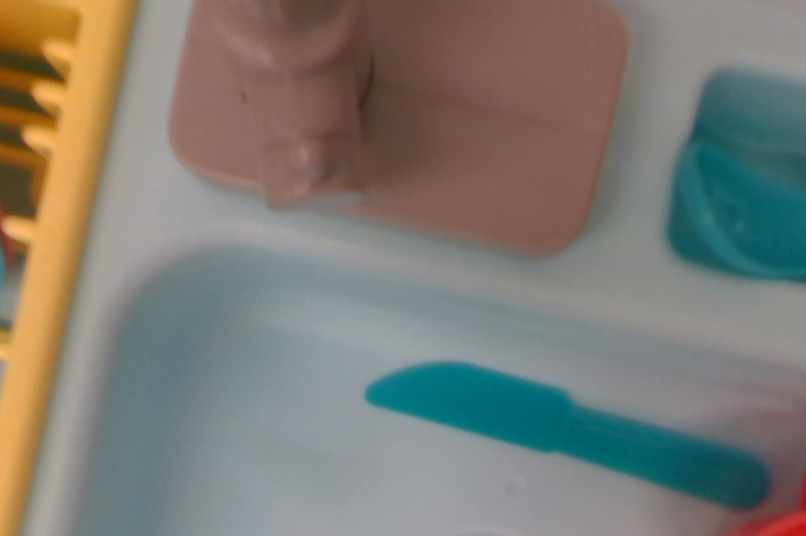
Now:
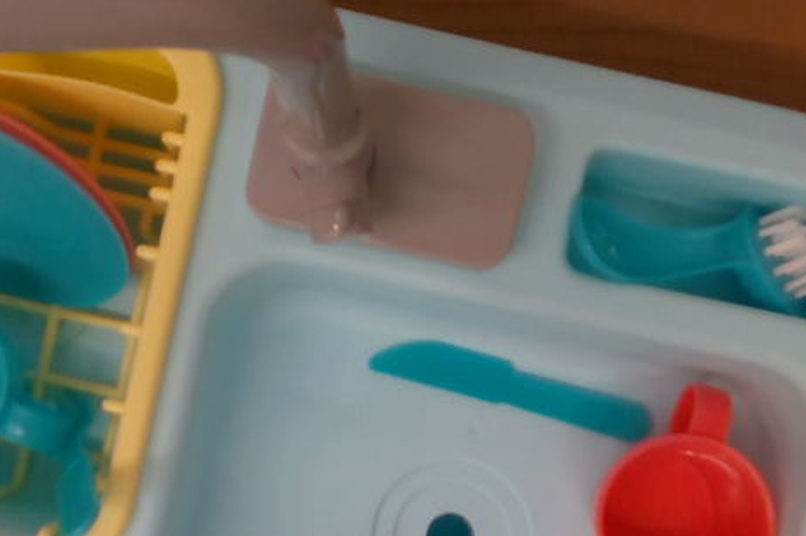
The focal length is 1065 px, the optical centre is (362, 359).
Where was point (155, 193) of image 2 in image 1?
[31, 136]
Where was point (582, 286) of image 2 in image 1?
[693, 282]
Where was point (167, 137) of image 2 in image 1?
[51, 48]
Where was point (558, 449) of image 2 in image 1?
[635, 517]
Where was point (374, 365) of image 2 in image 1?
[372, 396]
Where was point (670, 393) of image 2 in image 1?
[800, 439]
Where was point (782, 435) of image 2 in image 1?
out of view
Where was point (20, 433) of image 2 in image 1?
out of view
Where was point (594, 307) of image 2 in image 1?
[713, 315]
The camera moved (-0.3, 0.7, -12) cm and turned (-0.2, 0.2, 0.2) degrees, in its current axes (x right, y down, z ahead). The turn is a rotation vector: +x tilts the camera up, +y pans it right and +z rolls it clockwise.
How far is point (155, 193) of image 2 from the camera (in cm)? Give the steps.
In image 1: (31, 136)
Lens distortion: small
Without the rotation = (31, 136) rotated by (0.2, -0.2, -0.2) degrees = (26, 133)
Disparity in x = 26 - 155 = -129 px
Pixels from centre = 26 - 362 = -336 px
Depth = (focal length * move right - pixels from centre * move ahead) / disparity = (1065 * (-0.3) - (-336) * (-12)) / (-129) = (-319.5 - 4032) / (-129) = -4351.5 / (-129) = 33.7 cm
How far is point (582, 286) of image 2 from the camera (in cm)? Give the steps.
In image 1: (693, 282)
Lens distortion: small
Without the rotation = (693, 282) rotated by (0.2, -0.2, -0.2) degrees = (689, 277)
Disparity in x = 689 - 582 = 107 px
Pixels from centre = 689 - 362 = 327 px
Depth = (focal length * move right - pixels from centre * move ahead) / disparity = (1065 * (-0.3) - 327 * (-12)) / 107 = (-319.5 - (-3924)) / 107 = 3604.5 / 107 = 33.7 cm
